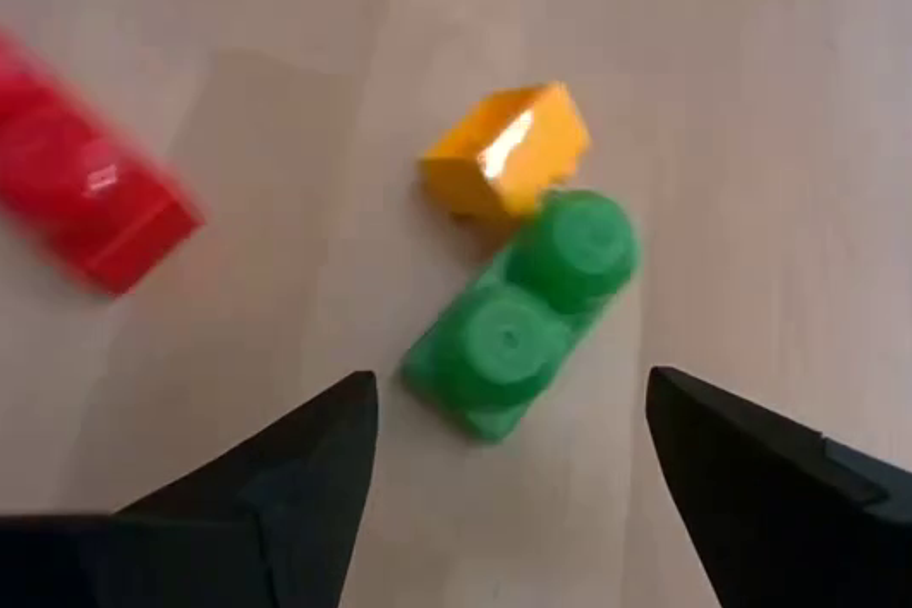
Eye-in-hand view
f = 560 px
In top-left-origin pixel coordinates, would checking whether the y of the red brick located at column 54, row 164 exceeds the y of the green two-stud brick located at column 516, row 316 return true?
no
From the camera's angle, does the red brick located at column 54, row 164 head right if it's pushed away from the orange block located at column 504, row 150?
no
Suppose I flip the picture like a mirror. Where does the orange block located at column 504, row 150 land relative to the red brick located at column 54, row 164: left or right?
left
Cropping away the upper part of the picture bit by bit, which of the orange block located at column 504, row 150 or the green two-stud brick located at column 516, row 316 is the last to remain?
the green two-stud brick
